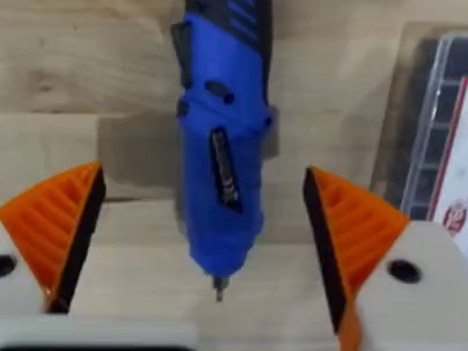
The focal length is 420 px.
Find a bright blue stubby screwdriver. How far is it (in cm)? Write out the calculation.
Pixel: (222, 35)
Endpoints: (182, 130), (268, 130)
Span in pixels = 268 − 182 = 86 px
True span ≈ 4.8 cm
Distance = focal length × true span / span in pixels = 420 × 4.8 / 86 = 23.4 cm
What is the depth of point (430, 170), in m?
0.252
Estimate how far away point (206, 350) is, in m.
0.319
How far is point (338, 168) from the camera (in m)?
0.282
